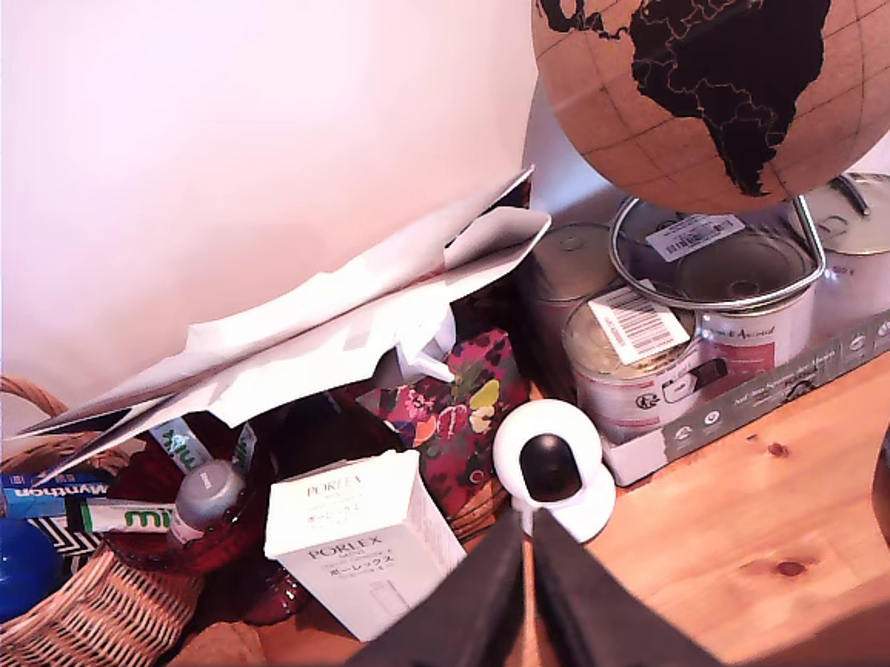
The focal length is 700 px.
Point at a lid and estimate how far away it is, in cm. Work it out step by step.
Location: (565, 268)
Edges: (522, 271), (608, 254)
Size in the image = √((608 - 522)² + (271 - 254)²) = 88 px
Physical size ≈ 7.7 cm
Depth = focal length × physical size / size in the image = 700 × 7.7 / 88 = 61.2 cm
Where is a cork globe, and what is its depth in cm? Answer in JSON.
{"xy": [710, 107], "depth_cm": 36.9}
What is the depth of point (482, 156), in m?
0.609
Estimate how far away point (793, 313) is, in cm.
51.9
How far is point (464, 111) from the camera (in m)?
0.578
